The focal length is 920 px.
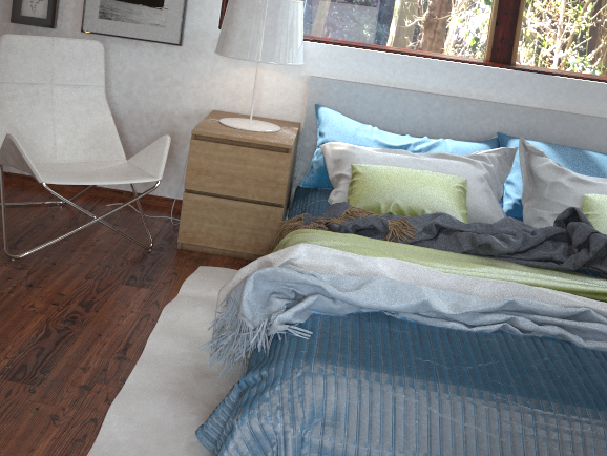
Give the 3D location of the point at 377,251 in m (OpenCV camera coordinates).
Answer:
(0.23, 0.07, 2.97)

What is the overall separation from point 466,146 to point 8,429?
96.8 inches

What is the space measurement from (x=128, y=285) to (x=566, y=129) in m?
2.16

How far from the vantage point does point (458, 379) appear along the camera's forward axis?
2.36m

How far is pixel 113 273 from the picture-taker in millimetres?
3564

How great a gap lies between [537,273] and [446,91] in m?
1.48

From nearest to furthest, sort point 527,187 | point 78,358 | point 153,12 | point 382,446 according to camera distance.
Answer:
point 382,446 → point 78,358 → point 527,187 → point 153,12

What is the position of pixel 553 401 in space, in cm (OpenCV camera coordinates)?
(59, 39, 233)

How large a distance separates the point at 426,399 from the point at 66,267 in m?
1.76

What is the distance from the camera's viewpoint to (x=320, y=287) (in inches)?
102

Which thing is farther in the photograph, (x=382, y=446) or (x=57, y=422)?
(x=57, y=422)

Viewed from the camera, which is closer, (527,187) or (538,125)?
(527,187)

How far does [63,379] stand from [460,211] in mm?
1658

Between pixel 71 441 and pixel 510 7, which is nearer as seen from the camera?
pixel 71 441

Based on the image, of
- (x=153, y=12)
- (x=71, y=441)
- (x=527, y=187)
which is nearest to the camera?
(x=71, y=441)

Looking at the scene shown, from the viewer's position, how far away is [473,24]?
4.39m

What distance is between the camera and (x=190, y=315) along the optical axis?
3.23 meters

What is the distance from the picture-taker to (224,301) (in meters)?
2.74

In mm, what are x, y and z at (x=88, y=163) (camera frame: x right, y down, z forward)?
(-934, -275, 3973)

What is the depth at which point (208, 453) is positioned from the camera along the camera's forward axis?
2396mm

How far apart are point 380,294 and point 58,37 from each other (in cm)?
212

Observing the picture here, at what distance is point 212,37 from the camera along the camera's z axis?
4.33 meters

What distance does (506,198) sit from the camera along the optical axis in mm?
4119
